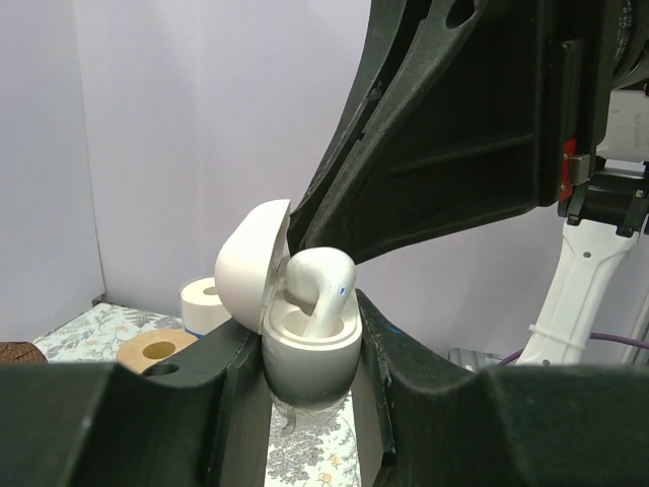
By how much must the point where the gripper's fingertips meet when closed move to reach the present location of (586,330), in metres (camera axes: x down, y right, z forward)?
(0.066, 0.274, 0.247)

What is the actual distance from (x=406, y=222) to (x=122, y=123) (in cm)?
77.6

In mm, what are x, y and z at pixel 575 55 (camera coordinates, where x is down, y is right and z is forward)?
(-55, 75, 114)

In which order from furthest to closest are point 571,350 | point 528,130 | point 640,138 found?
1. point 571,350
2. point 640,138
3. point 528,130

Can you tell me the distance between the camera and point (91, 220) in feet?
2.693

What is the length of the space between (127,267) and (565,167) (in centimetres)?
87.6

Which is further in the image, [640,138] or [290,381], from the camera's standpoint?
[640,138]

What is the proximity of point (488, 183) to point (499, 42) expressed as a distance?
0.137ft

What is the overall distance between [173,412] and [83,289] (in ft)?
2.998

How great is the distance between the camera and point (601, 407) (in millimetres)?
32

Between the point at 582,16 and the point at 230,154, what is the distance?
655 mm

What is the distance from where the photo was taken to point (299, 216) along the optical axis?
4.80 inches

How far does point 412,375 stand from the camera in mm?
69

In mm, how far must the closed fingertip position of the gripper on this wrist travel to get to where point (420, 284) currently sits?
601

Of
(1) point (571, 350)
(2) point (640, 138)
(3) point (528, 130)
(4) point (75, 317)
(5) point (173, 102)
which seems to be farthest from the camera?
(4) point (75, 317)

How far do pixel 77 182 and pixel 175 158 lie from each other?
0.687 ft

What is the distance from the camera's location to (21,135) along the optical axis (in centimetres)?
64.8

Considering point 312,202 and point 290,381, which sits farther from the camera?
point 312,202

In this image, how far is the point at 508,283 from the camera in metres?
0.683

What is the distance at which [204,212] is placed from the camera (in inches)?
30.18

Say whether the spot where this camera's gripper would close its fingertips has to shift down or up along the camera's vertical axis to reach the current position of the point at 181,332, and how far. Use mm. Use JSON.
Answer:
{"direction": "down", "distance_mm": 101}

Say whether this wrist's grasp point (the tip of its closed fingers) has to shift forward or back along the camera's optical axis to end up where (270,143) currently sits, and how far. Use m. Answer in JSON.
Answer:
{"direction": "forward", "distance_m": 0.544}

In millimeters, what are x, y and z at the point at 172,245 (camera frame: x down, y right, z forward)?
(-4, -292, 806)

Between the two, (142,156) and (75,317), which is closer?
(142,156)

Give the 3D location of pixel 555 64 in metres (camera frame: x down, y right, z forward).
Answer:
(-0.052, 0.069, 0.113)

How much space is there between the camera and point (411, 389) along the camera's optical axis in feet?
0.167

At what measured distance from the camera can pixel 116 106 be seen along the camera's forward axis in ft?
2.422
